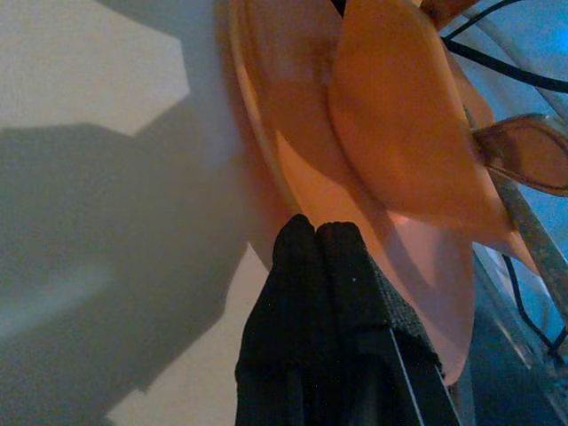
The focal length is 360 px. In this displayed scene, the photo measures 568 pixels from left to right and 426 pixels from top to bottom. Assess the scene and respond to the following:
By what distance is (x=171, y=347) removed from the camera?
0.290 feet

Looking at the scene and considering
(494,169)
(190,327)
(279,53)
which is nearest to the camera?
(190,327)

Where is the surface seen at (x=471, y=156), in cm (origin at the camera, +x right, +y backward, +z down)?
(5.9, -11.4, -1.7)

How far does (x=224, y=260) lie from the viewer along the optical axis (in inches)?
4.17

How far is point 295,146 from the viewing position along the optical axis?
0.446ft

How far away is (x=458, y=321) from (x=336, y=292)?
15.4 cm

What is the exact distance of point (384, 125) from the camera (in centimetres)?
13.6

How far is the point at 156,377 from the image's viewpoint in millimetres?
84

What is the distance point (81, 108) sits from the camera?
0.092 m

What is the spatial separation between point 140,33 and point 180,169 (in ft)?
0.154

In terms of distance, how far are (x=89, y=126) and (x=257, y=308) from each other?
0.216ft

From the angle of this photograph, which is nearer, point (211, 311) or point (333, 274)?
point (333, 274)

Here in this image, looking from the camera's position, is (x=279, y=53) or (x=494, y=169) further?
(x=279, y=53)

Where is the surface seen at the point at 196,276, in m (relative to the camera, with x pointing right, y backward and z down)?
(-0.026, -0.099, 0.018)

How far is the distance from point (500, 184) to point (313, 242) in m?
0.074

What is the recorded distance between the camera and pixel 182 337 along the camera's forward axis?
0.091 m

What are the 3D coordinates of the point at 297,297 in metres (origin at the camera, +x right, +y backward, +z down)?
(0.002, -0.066, 0.016)

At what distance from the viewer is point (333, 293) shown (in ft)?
0.224

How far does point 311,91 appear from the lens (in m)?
0.156

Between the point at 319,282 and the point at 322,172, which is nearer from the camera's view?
the point at 319,282

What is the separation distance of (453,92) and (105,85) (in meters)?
0.103

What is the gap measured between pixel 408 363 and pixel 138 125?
0.301 feet

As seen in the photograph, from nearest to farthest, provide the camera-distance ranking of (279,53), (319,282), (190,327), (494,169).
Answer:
1. (319,282)
2. (190,327)
3. (494,169)
4. (279,53)
